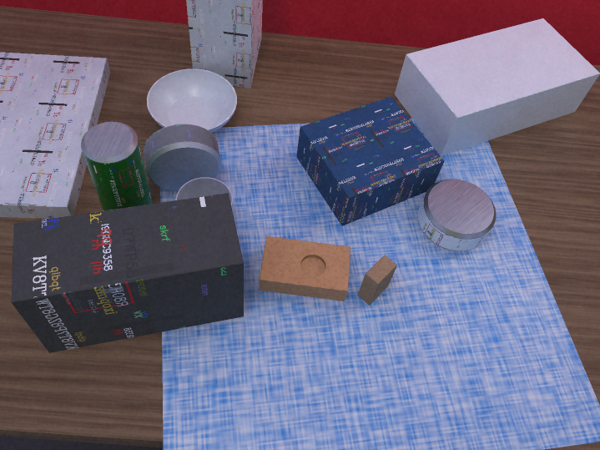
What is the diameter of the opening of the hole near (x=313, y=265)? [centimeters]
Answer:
2.8 centimeters
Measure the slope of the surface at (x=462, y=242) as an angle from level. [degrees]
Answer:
89°
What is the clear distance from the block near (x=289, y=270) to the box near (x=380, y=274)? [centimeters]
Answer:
1.3 centimeters
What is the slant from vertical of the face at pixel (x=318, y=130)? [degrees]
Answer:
90°
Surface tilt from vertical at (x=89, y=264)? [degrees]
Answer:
90°
